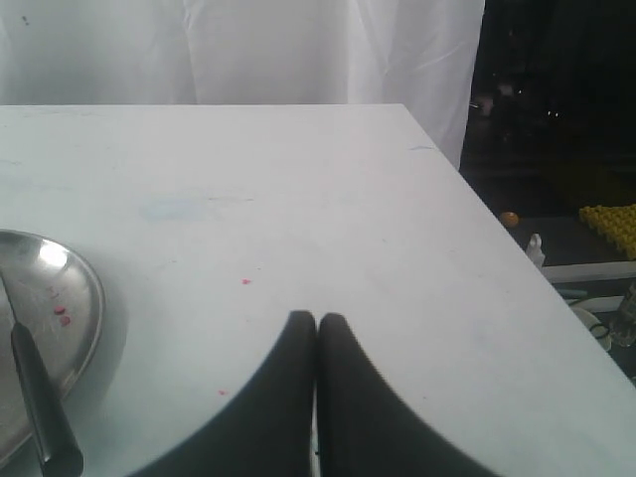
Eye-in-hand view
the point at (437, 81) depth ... 0.731 metres
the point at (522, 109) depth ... 1.870 metres
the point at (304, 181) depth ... 0.518 metres
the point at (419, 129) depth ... 0.637 metres
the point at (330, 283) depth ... 0.383 metres
